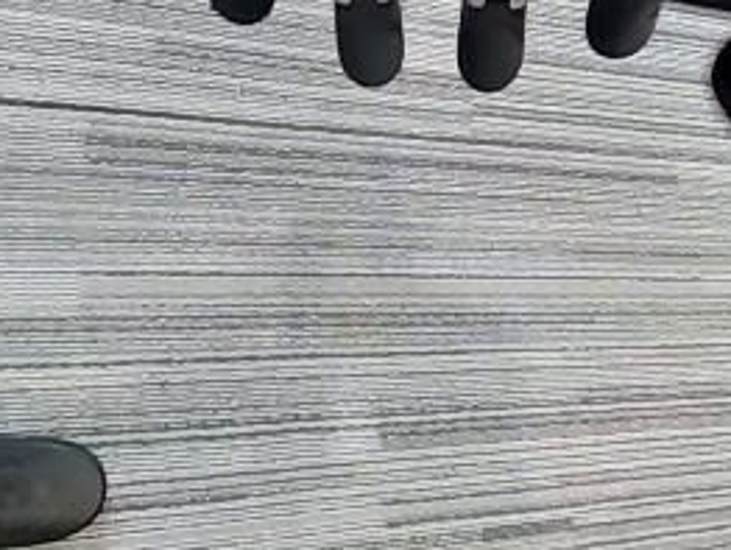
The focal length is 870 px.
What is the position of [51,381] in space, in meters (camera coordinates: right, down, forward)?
(-0.174, 0.057, 0.522)

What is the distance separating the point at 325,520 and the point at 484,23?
1.459 feet

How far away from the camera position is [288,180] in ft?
1.84

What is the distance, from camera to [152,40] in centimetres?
53.6

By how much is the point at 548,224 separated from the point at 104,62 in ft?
1.03

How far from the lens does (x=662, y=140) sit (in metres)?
0.66

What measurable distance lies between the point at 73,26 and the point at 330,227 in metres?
0.20

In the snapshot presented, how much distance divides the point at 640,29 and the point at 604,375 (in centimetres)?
51.0

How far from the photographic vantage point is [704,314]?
0.68m

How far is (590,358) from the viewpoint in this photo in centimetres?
63.5

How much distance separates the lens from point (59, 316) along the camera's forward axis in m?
0.52

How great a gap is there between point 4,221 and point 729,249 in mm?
525

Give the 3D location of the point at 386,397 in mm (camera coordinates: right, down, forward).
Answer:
(15, 79, 585)

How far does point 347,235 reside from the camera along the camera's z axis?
574 mm

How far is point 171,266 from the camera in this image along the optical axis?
0.54 meters

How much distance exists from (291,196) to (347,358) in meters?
0.11

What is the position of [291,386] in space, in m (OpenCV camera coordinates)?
(-0.045, 0.068, 0.565)

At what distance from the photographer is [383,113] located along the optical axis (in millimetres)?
579
